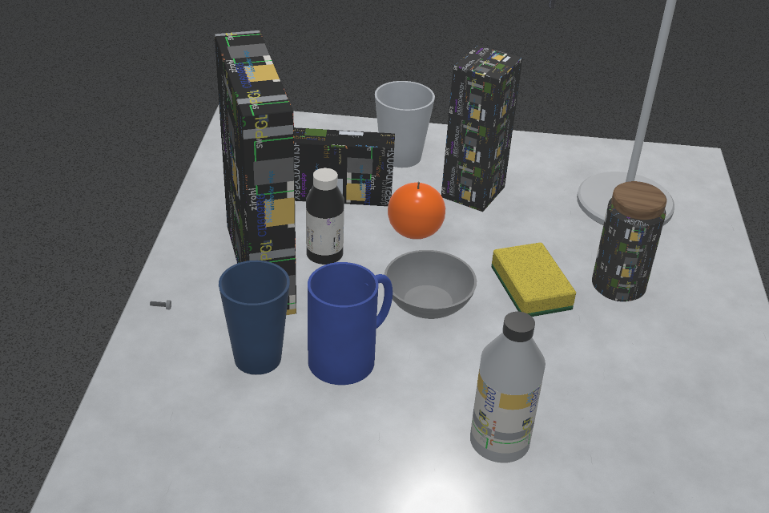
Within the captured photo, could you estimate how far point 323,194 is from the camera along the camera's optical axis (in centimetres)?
124.1

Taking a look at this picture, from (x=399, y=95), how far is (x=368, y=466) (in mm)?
638

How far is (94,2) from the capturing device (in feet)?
11.879

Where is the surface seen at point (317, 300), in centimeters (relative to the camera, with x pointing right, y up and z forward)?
(-7.1, -4.6, 106.5)

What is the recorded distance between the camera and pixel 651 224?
118.6 cm

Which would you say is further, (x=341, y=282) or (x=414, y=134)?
(x=414, y=134)

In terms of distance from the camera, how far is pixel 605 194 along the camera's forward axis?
1428 millimetres

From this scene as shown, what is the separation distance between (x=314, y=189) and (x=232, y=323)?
0.769ft

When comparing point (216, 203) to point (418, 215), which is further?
point (216, 203)

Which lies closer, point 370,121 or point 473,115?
point 473,115

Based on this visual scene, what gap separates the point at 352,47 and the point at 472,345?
2387 millimetres

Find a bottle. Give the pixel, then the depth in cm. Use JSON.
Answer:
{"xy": [324, 219], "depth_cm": 125.3}

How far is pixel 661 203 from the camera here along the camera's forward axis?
118.6cm

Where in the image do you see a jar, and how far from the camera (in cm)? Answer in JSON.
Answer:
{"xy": [629, 240], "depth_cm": 120.0}

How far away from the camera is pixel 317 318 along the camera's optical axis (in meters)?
1.081

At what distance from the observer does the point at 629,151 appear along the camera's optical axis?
1.549 metres

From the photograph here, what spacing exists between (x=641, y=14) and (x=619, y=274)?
9.029ft

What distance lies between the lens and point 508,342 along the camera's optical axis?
0.976m

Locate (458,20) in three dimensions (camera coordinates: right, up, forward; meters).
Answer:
(0.267, 0.849, 3.629)
